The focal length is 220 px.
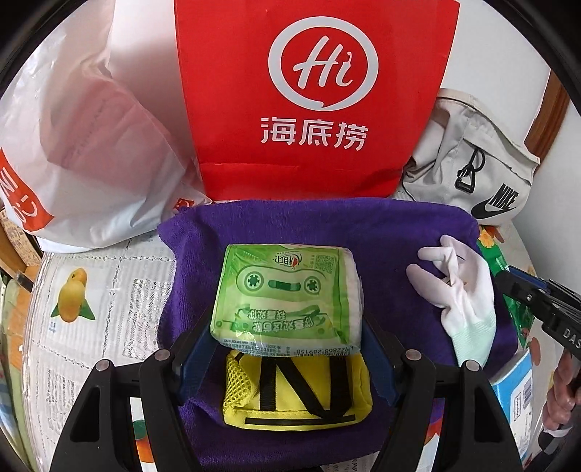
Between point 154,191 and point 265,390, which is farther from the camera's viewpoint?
point 154,191

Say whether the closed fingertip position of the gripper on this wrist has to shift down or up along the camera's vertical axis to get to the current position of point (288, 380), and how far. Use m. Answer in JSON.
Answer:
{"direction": "down", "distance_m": 0.053}

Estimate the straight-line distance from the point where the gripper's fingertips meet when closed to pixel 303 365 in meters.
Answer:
0.047

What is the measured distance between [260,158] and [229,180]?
0.044 meters

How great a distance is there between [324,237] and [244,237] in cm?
7.6

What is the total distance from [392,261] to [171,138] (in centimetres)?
26.2

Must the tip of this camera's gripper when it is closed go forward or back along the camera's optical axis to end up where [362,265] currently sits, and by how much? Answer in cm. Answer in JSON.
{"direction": "forward", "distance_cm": 7.8}

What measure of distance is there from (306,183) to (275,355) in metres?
0.178

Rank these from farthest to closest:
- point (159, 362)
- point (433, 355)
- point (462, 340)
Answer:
point (433, 355) → point (462, 340) → point (159, 362)

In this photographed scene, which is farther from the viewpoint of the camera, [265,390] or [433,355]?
[433,355]

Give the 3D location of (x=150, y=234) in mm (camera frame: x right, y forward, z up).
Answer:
(-148, 211, 20)

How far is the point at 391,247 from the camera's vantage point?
0.222m

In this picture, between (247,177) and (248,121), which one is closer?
(248,121)

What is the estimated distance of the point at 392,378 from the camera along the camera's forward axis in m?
0.064

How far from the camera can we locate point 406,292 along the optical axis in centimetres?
19.6

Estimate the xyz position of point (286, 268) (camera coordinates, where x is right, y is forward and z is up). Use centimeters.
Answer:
(0.0, 11.0, -0.8)

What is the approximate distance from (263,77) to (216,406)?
0.765ft

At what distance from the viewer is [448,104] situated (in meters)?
0.163

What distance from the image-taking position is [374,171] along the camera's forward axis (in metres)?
0.213

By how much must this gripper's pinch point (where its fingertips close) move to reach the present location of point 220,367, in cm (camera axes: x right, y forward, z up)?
(-4.4, 0.2, -4.4)

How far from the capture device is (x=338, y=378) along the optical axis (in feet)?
0.443

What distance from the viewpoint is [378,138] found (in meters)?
0.179

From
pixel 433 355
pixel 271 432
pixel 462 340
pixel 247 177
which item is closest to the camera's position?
pixel 271 432

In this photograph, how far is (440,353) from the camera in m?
0.160

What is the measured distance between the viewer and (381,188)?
0.773 feet

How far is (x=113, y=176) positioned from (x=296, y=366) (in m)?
0.203

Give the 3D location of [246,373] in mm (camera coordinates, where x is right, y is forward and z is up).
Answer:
(-27, 129, -79)
